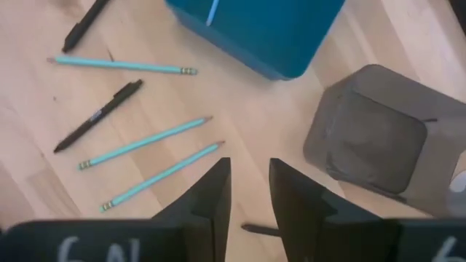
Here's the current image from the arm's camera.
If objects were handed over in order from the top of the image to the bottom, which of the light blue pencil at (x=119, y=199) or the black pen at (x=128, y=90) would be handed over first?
The black pen
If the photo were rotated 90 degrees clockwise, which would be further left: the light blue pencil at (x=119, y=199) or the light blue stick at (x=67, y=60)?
The light blue pencil
